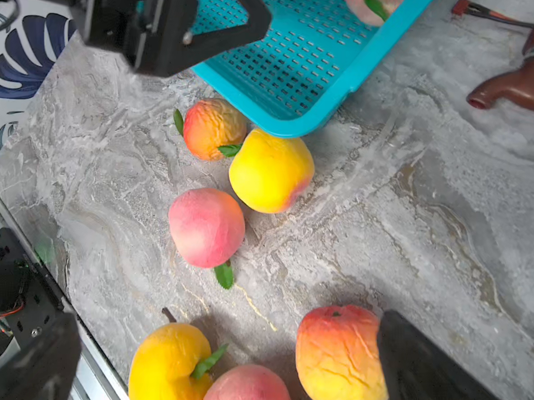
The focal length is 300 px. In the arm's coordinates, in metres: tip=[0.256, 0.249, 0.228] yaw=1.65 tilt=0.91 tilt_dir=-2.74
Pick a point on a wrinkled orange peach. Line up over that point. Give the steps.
Wrinkled orange peach: pixel (339, 360)
Spot straight below the gripper: (317, 305)
Offset right in the picture ≈ 0.017 m
Offset up in the picture ≈ -0.030 m
Picture right, in the arm's axes = (cos(yaw), sin(yaw)) = (cos(1.65), sin(1.65)) = (-0.079, 0.997)
Picture up, in the arm's axes = (-sin(yaw), cos(yaw)) = (-0.997, -0.079)
Move = offset right · picture right + offset up · picture up = 0.017 · (-0.079, 0.997) + (-0.030) · (-0.997, -0.079) = (0.029, 0.019) m
Target = tip + move = (0.256, 0.249) + (0.029, 0.019) = (0.285, 0.268) m
Distance to move = √(0.029² + 0.019²) = 0.035 m
Lined up already (within 0.02 m)? 0.035 ≥ 0.02, so no
